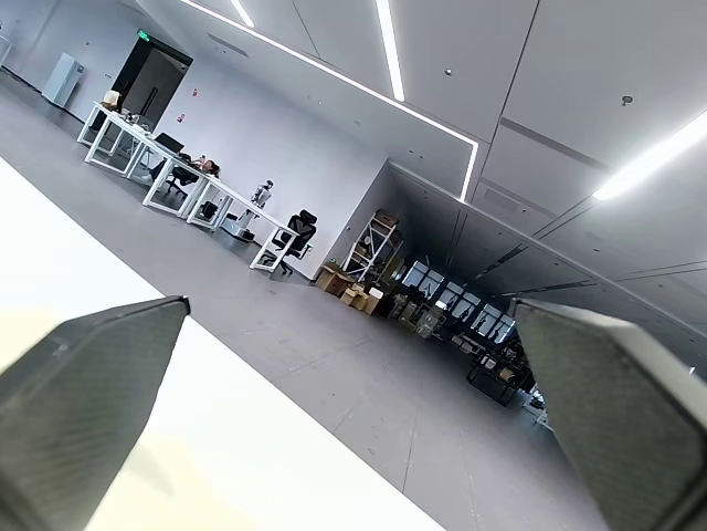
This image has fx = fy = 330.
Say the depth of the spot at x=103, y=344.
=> About 6.0 cm
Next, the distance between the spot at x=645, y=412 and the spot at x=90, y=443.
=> About 10.0 cm
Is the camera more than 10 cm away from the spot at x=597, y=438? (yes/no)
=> No
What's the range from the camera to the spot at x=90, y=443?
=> About 6.0 cm
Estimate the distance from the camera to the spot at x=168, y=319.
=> About 8.8 cm
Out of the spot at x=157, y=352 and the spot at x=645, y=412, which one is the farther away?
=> The spot at x=157, y=352
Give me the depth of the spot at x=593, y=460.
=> About 6.8 cm
